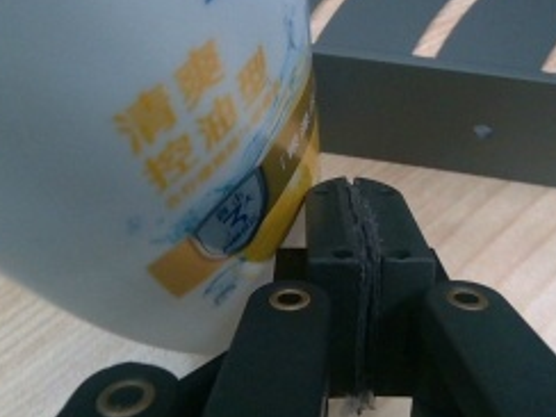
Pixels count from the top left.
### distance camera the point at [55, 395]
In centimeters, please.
12.7 cm

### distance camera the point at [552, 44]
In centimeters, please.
16.0 cm

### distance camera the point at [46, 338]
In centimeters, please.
13.4 cm

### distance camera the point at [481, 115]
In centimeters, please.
12.0 cm

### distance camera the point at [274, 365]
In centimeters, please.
6.0 cm

